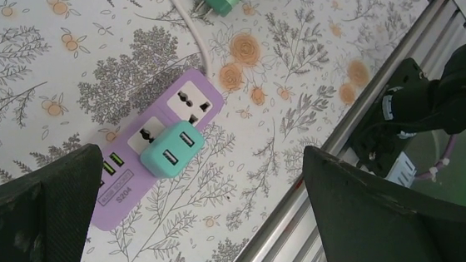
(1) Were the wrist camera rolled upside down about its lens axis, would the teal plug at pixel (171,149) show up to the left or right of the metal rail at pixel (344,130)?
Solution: right
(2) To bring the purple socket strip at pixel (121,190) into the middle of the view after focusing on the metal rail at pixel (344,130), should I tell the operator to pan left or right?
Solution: left
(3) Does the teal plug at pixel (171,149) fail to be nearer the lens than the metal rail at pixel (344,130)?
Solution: no
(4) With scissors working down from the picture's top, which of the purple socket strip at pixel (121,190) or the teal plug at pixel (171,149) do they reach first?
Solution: the teal plug
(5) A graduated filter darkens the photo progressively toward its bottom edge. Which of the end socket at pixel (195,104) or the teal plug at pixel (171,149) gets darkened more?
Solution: the teal plug
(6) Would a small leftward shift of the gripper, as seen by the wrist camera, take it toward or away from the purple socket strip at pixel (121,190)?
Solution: toward
